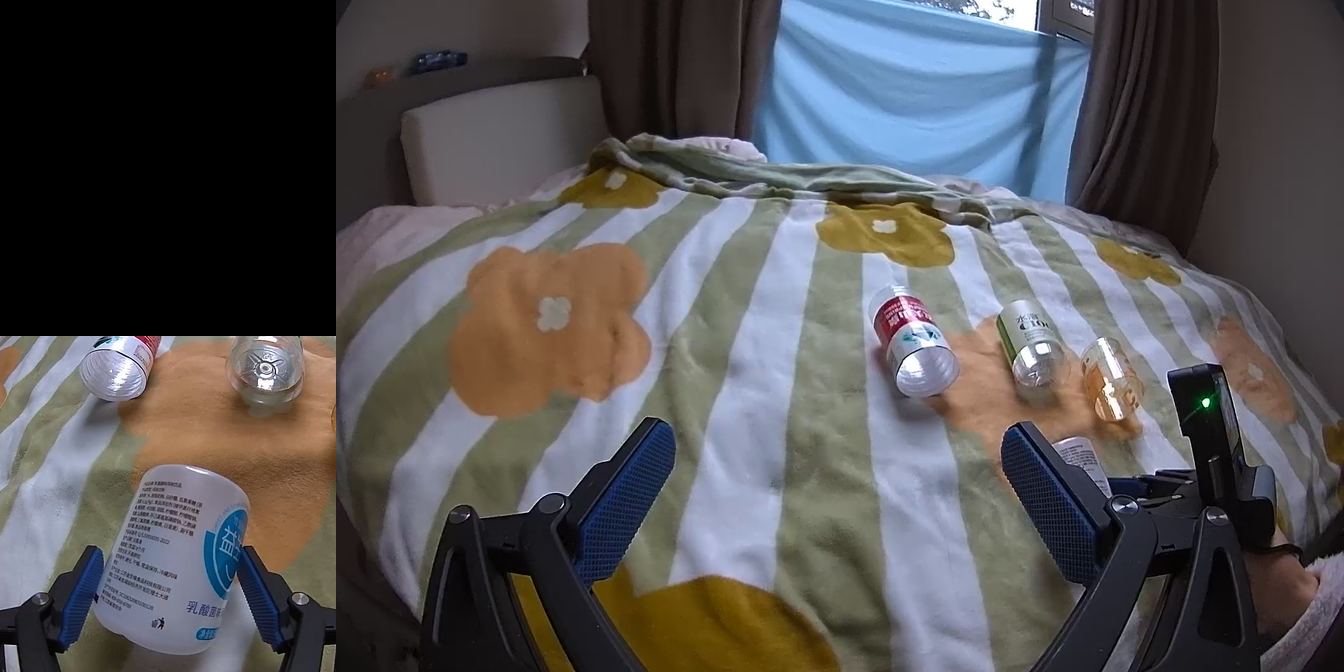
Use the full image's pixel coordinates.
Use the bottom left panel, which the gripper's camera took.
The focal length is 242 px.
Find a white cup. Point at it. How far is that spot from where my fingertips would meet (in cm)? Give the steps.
Where the fingertips would meet: at (170, 556), depth ≈ 12.9 cm
White cup: at (179, 558), depth ≈ 8.5 cm
Ahead = object depth − fingertip depth = 8.5 − 12.9 = -4.4 cm
Right of the fingertips ≈ 0.3 cm
Down from the fingertips ≈ -1.1 cm
Total distance = √(ahead² + right² + down²) = √((-4.4)² + 0.3² + (-1.1)²) = 4.5 cm
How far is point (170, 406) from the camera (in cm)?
20.2
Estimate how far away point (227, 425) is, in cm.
17.7
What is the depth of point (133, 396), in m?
0.212
